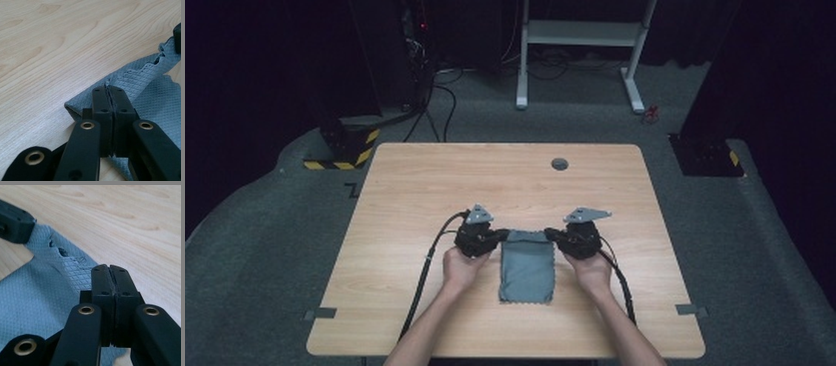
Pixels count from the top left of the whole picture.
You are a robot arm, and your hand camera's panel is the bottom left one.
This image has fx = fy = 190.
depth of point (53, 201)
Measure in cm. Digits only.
26.3
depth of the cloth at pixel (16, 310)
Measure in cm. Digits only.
16.7
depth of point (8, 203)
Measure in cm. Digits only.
15.3
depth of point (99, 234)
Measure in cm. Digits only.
21.1
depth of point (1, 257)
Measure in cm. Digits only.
21.1
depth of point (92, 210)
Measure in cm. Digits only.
23.9
